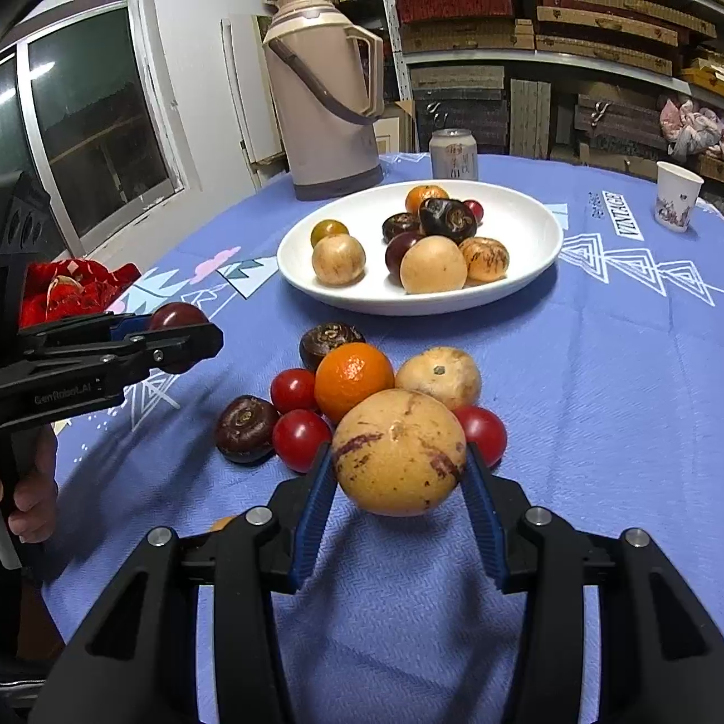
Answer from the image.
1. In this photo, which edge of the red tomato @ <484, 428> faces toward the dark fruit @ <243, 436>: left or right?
left
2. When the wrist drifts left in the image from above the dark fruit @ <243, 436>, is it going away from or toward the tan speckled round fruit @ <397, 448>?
away from
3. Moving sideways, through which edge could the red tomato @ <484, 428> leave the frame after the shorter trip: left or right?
right
